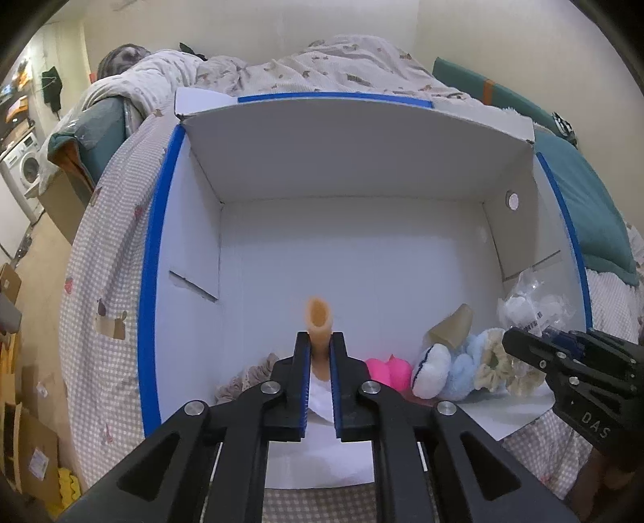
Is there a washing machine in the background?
Yes, at the left.

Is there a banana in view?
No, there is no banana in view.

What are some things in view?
Gripper, open box, soft items, clear plastic, bedding, pillows, cardboard boxes

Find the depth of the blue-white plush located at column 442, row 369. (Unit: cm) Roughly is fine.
Approximately 16 centimetres.

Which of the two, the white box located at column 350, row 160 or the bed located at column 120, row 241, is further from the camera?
The bed.

